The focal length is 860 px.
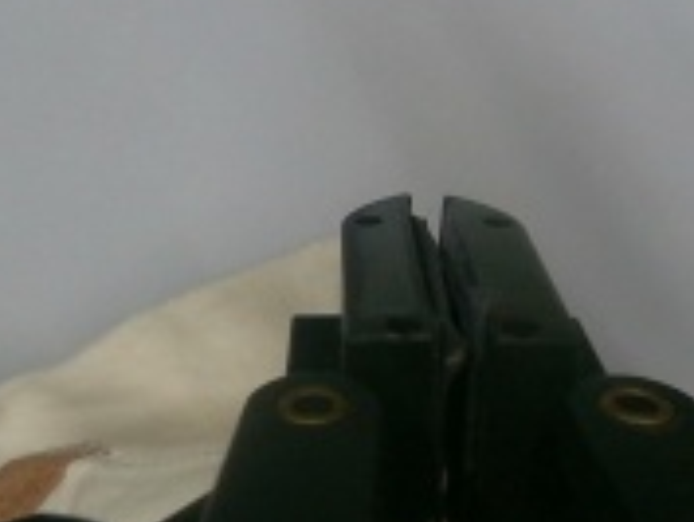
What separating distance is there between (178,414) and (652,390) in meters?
0.12

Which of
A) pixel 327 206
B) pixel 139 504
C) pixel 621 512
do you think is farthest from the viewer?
pixel 327 206

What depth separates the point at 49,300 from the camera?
0.581 ft

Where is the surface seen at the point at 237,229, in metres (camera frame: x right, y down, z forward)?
(-0.024, -0.007, 0.183)

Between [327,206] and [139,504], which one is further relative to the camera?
[327,206]

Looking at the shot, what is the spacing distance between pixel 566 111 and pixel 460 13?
35 mm

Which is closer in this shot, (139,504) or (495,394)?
(495,394)

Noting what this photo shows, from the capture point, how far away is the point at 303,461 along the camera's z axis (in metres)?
0.07

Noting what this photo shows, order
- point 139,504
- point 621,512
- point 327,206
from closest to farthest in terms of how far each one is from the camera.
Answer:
point 621,512 → point 139,504 → point 327,206

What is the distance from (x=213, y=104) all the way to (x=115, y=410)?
71 millimetres

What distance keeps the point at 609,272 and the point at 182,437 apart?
95mm

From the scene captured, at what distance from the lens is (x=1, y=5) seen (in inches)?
7.90

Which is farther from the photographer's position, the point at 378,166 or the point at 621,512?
the point at 378,166

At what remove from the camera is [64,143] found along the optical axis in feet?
0.62

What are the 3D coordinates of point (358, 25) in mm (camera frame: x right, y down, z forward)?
(3, -56, 202)

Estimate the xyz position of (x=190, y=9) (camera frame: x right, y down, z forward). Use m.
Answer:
(-0.038, -0.060, 0.201)

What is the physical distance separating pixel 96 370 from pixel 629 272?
0.11 metres

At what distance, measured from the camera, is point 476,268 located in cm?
9.2

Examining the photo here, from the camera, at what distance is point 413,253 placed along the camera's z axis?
10.1 cm

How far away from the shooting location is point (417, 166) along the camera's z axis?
0.622 ft

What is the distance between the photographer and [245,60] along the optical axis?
0.20 m

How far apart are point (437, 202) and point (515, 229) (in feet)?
0.27

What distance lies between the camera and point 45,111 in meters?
0.19
